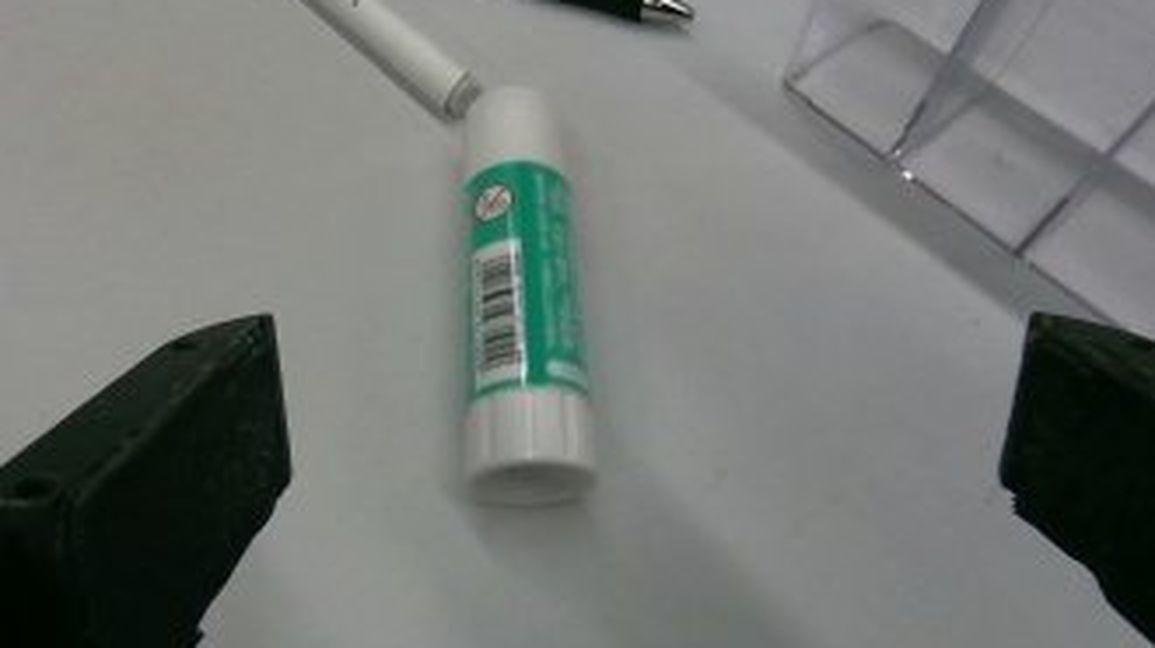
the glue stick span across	0.8 inches
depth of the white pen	8.6 inches
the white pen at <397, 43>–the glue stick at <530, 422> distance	5.1 inches
